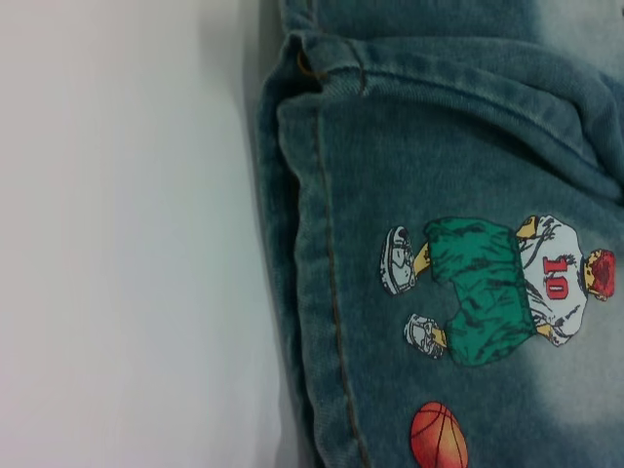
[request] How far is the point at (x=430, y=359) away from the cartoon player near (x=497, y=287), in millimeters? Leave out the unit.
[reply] 51
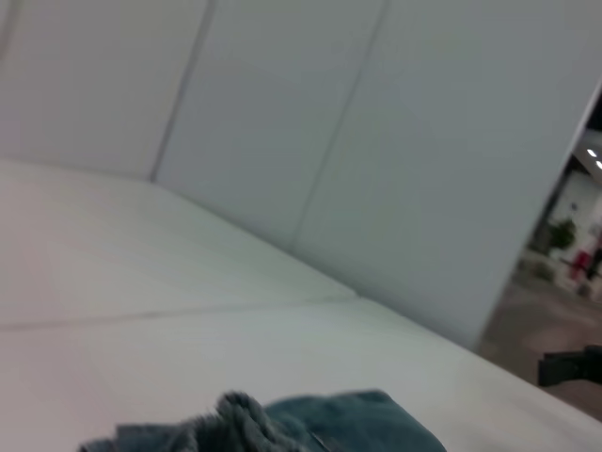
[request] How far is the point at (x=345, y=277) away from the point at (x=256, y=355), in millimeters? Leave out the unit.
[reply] 456
